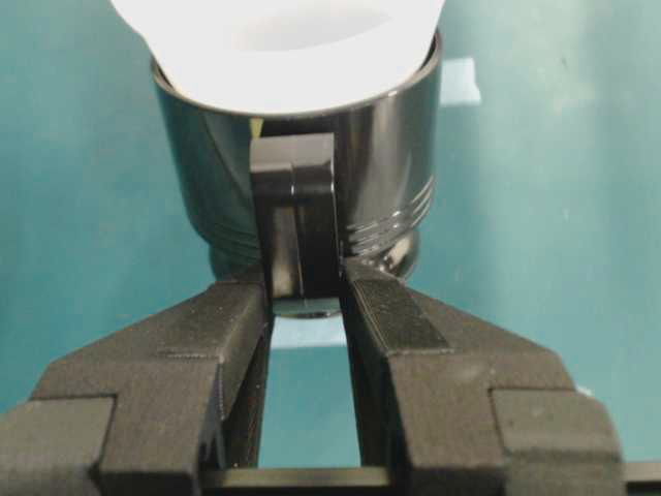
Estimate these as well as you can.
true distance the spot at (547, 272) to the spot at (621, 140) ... 5.8 centimeters
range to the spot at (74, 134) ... 26.4 centimeters
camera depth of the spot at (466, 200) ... 24.2 centimeters
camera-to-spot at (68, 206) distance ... 25.7 centimeters
